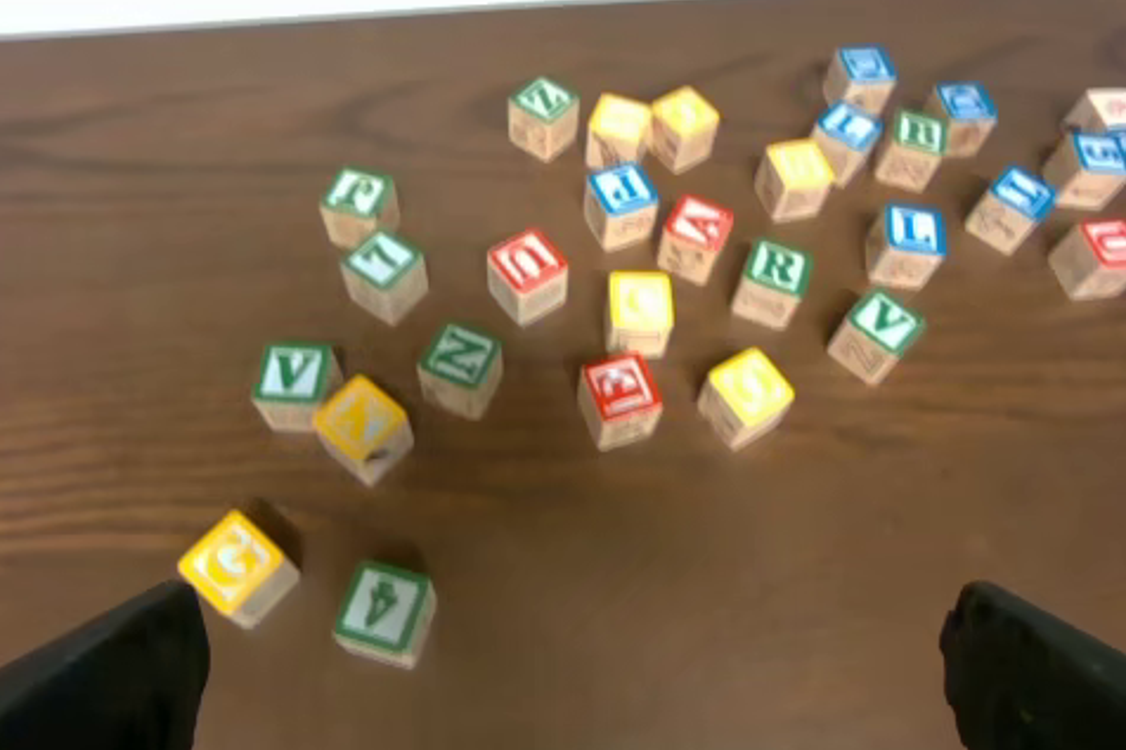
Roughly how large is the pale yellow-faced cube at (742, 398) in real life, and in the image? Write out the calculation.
Actual size ≈ 3.9 cm
Opposite edges: (711, 422), (779, 371)
Size in pixels = sqrt((779 - 711)^2 + (422 - 371)^2) = 85 px
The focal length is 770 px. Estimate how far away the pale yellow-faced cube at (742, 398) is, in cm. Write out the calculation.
Distance from the camera = focal length * actual size / size in pixels = 770 * 3.9 / 85 = 35.3 cm
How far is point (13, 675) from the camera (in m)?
0.07
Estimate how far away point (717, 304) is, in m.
0.41
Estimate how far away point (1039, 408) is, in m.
0.39
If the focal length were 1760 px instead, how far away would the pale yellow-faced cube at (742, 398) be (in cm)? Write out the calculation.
Distance from the camera = focal length * actual size / size in pixels = 1760 * 3.9 / 85 = 80.8 cm
